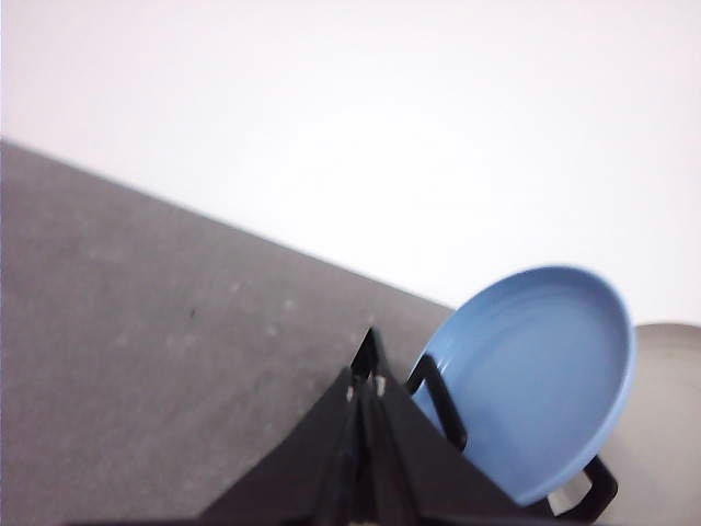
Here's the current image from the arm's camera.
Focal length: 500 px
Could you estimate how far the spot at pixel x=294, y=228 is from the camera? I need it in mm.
around 734 millimeters
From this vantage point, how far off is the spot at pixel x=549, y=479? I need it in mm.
around 282 millimeters
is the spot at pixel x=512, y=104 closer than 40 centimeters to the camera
no
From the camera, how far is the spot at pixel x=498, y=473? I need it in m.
around 0.34 meters
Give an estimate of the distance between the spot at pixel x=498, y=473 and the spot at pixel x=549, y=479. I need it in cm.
around 6 centimeters
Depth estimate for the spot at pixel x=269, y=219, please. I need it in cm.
around 73 centimeters
